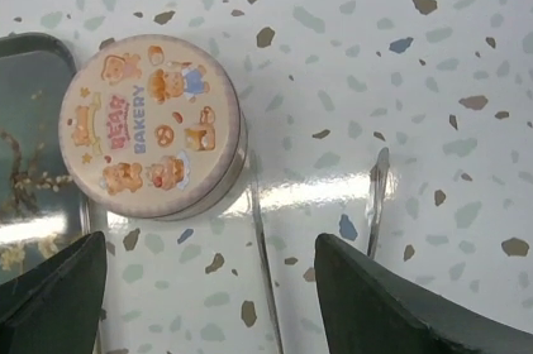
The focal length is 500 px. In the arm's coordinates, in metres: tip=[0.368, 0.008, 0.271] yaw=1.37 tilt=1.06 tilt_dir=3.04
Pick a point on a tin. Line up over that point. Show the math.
Tin: at (152, 124)
Where the gripper would land: (266, 263)
Offset right in the picture ≈ -0.072 m
Offset up in the picture ≈ 0.095 m
Picture right, in the arm's axes = (cos(yaw), sin(yaw)) = (cos(1.37), sin(1.37)) = (0.199, 0.980)
Picture up, in the arm's axes = (-sin(yaw), cos(yaw)) = (-0.980, 0.199)
Move = offset right × picture right + offset up × picture up = -0.072 × (0.199, 0.980) + 0.095 × (-0.980, 0.199) = (-0.107, -0.052) m
Goal = tip + move = (0.368, 0.008) + (-0.107, -0.052) = (0.261, -0.044) m
Length of the move = √((-0.107)² + (-0.052)²) = 0.119 m
Lined up before moving (within 0.02 m)? 0.119 ≥ 0.02, so no
